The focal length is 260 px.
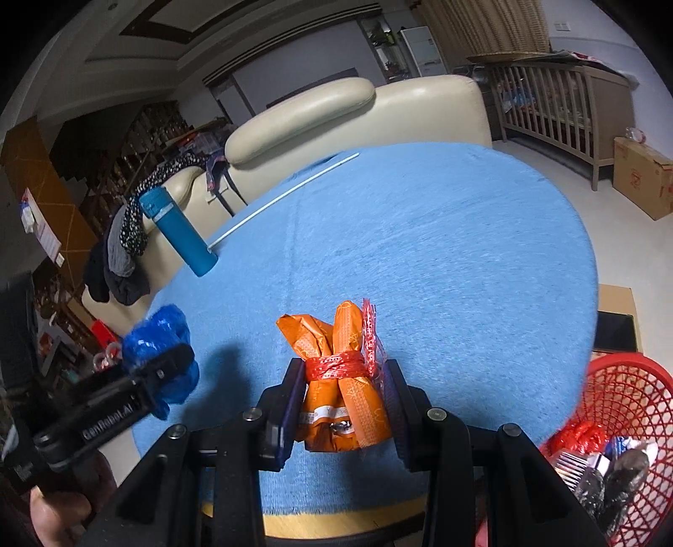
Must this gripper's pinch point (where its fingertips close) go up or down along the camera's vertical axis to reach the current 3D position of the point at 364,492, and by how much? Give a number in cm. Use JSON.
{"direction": "down", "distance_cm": 9.0}

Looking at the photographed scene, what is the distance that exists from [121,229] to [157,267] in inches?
10.86

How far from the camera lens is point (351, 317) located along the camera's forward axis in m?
0.13

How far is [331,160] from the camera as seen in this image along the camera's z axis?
0.70 m

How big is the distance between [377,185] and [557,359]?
1.365ft

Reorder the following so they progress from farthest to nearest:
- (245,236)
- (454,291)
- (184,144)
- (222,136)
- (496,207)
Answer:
(222,136)
(184,144)
(245,236)
(496,207)
(454,291)

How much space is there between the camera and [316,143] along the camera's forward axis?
69.2 cm

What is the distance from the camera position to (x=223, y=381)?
25.5 cm

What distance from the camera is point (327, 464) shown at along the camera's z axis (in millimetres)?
156

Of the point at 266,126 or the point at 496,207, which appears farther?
the point at 266,126

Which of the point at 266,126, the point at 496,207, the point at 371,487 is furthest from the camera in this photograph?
the point at 266,126

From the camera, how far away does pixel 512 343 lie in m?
0.16

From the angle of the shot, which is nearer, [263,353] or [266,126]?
[263,353]

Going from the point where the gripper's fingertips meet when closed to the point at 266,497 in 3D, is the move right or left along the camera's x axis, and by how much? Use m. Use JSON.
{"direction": "left", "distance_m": 0.057}

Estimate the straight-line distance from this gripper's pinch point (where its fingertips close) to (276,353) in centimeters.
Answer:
14.3

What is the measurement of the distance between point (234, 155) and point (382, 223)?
24.96 inches

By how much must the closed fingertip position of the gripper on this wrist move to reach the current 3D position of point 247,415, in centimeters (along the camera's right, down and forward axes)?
(-3.2, 0.3, -5.4)

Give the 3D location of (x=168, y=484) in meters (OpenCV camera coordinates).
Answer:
(-0.043, 0.047, 0.041)

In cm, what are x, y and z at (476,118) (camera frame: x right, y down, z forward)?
(43.2, -56.4, 59.0)

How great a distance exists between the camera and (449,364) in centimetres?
17.3

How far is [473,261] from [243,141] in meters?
0.75

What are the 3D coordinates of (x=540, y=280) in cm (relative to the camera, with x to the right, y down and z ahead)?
(17.8, -1.4, 17.9)

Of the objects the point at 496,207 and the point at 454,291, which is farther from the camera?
the point at 496,207

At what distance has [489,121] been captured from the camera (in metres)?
1.71

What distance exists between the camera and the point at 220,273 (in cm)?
46.3

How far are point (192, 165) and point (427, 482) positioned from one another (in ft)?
3.77

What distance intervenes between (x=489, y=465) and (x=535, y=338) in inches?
5.36
